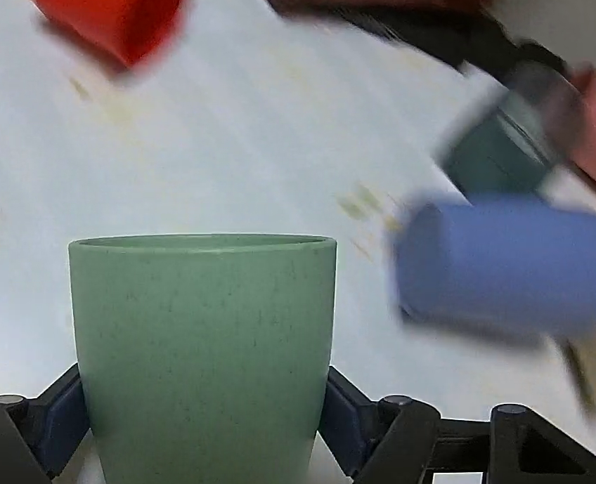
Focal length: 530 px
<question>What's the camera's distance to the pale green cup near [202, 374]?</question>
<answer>10.2 cm</answer>
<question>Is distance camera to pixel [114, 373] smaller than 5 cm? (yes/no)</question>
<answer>no</answer>
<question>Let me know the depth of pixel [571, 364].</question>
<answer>27.5 cm</answer>
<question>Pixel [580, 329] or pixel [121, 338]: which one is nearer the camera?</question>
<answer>pixel [121, 338]</answer>
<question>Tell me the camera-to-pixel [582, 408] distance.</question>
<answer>26.5 cm</answer>
